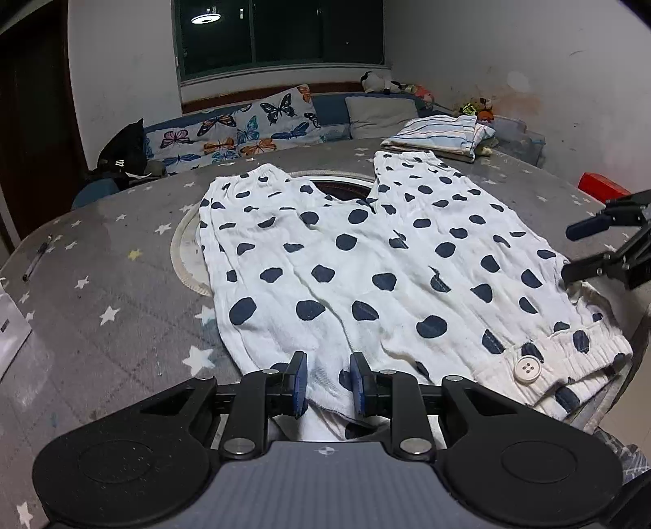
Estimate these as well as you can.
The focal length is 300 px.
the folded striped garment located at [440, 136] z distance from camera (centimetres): 55
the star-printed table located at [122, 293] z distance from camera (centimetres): 25
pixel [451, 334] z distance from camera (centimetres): 18
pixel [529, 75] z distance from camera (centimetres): 128
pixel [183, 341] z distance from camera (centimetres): 20
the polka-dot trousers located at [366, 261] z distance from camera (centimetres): 25
